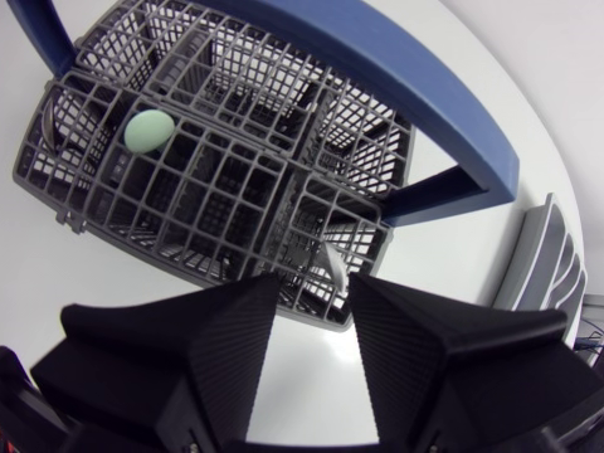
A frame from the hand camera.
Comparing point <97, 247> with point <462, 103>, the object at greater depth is point <97, 247>.
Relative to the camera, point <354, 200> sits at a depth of 0.151 m.
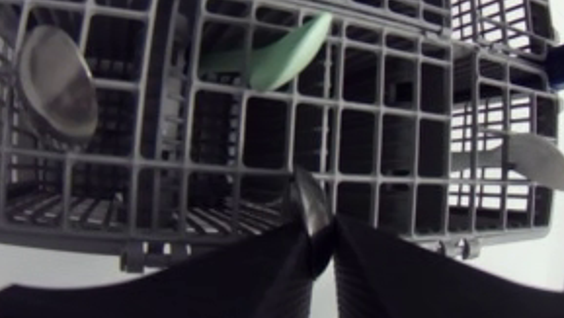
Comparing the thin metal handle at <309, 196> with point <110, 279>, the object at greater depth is point <110, 279>.
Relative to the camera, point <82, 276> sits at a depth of 0.209 m.
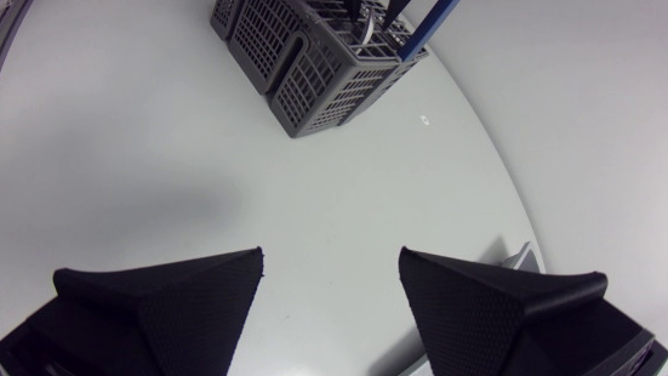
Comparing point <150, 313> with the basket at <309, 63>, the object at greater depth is the basket at <309, 63>.
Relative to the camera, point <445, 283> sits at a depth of 0.073 m.
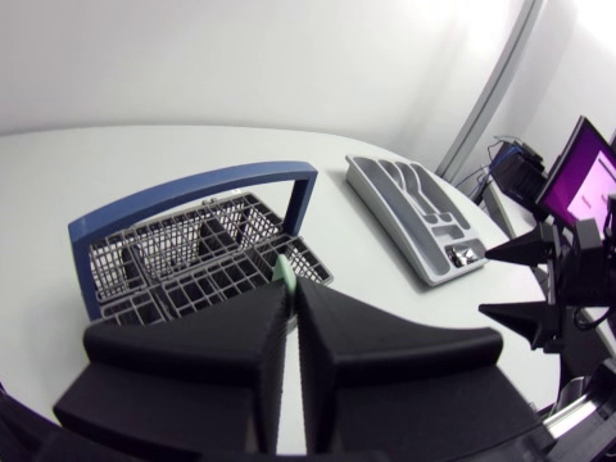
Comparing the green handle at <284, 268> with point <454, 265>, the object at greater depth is point <454, 265>.
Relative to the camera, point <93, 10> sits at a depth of 0.330 m.
